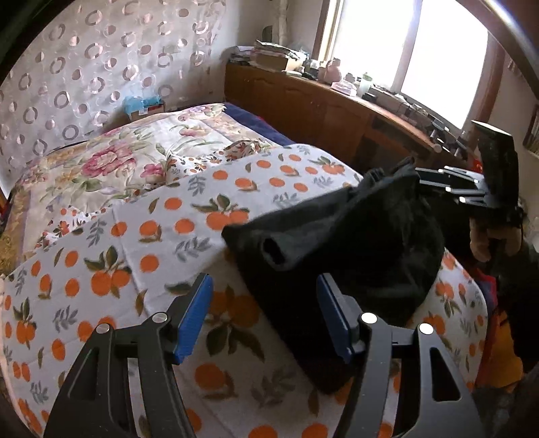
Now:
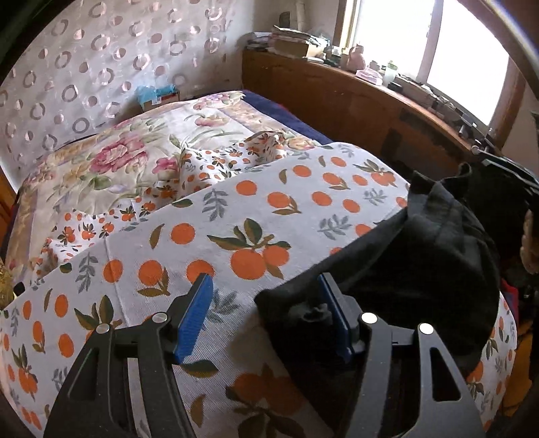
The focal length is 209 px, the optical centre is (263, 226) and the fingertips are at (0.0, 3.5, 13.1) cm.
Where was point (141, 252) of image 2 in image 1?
[142, 216]
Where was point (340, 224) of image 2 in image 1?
[290, 198]
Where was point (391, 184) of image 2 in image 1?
[340, 173]
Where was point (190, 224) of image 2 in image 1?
[178, 198]
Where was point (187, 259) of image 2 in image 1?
[175, 219]
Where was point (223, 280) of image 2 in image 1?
[200, 231]
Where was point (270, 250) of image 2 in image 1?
[234, 213]
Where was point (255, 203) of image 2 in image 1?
[226, 184]
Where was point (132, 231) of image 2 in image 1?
[134, 203]
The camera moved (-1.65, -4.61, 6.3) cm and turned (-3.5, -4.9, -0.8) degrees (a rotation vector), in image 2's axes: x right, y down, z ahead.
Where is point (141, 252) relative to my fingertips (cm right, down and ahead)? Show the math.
In image 1: (142, 216)
Lens distortion: too large to triangulate
Depth ≈ 14.6 cm
Right of the camera ≈ -9.8 cm
Down from the camera ≈ 2.1 cm
Offset = (right, down, depth) − fingertips = (-9.8, 2.1, 14.6) − (0.0, 3.5, 13.1) = (-9.8, -1.4, 1.5) cm
Is that point where the fingertips would close? no
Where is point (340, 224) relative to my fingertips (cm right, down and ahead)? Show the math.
In image 1: (290, 198)
Lens distortion: small
Corrected for the turn = (290, 198) rotated by (3.5, 4.9, 0.8) degrees = (309, 185)
Shift in y = 185 − 224 = -39 px
Pixels from centre = 185 − 226 = -41 px
Depth = (focal length × move down − pixels from centre × move ahead) / shift = (209 × (-4.61) − (-41) × 6.3) / (-39) = (-963.49 − (-258.3)) / (-39) = -705.19 / (-39) = 18.1 cm
Right of the camera ≈ 7.0 cm
Down from the camera ≈ -0.2 cm
Offset = (right, down, depth) − fingertips = (7.0, -0.2, 18.1) − (0.0, 3.5, 13.1) = (7.0, -3.7, 5.0) cm
Is that point where the fingertips would close? no
